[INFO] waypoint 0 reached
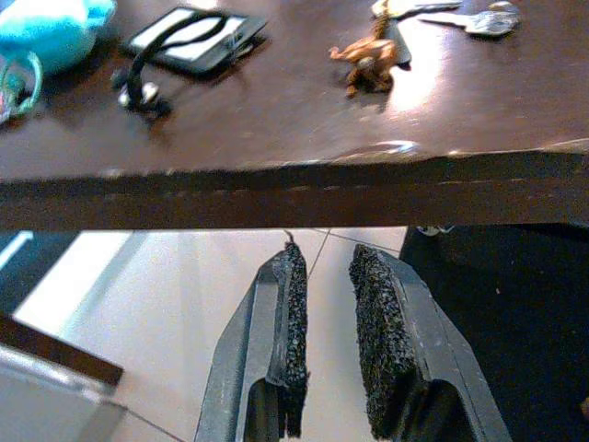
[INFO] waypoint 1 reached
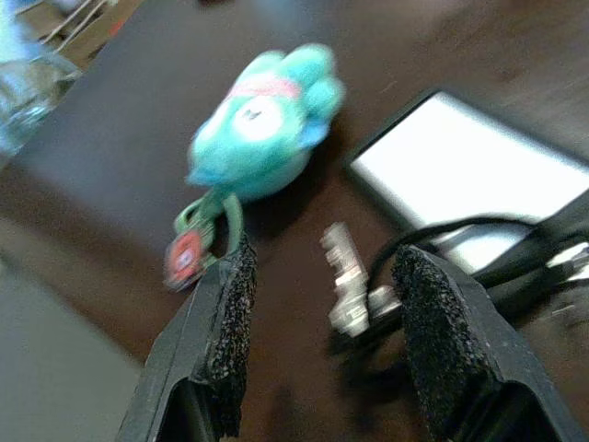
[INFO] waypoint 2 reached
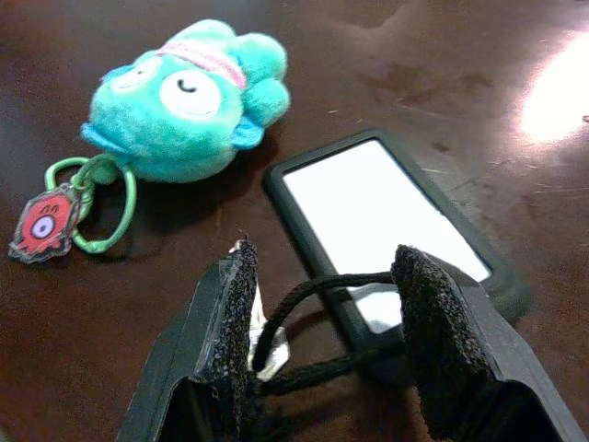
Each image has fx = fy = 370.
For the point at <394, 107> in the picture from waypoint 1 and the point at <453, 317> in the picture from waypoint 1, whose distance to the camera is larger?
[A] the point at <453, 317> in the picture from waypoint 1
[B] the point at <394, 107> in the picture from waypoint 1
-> B
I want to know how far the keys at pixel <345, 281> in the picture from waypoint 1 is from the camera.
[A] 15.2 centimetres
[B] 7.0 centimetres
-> A
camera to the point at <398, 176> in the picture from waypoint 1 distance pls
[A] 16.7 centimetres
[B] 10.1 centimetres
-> A
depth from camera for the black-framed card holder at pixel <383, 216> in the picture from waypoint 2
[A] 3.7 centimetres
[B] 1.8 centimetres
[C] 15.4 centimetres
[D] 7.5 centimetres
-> C
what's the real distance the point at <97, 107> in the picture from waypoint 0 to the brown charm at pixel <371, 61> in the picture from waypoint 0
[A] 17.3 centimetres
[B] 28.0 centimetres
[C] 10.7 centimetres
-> A
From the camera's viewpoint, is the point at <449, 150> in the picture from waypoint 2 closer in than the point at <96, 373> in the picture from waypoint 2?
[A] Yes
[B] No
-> B
